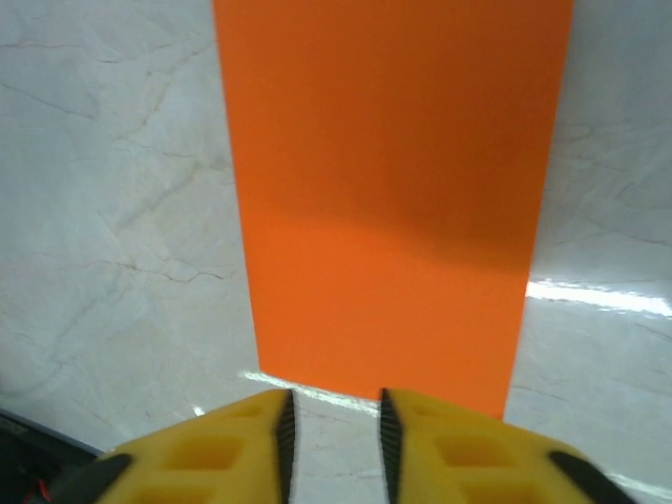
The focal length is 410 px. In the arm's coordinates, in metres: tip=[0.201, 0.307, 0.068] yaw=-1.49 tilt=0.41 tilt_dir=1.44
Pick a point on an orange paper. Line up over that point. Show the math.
Orange paper: at (387, 188)
Going straight down, the gripper lands at: (402, 298)
Gap right in the picture ≈ -0.006 m
Gap up in the picture ≈ 0.038 m
Picture right, in the arm's axes = (cos(yaw), sin(yaw)) = (cos(-1.49), sin(-1.49)) = (0.081, -0.997)
Picture up, in the arm's axes = (-sin(yaw), cos(yaw)) = (0.997, 0.081)
Move = gap right · picture right + gap up · picture up = -0.006 · (0.081, -0.997) + 0.038 · (0.997, 0.081) = (0.037, 0.009) m
Goal = tip + move = (0.201, 0.307) + (0.037, 0.009) = (0.238, 0.316) m
Distance to move = √(0.037² + 0.009²) = 0.038 m
Already lined up (within 0.02 m)? 0.038 ≥ 0.02, so no
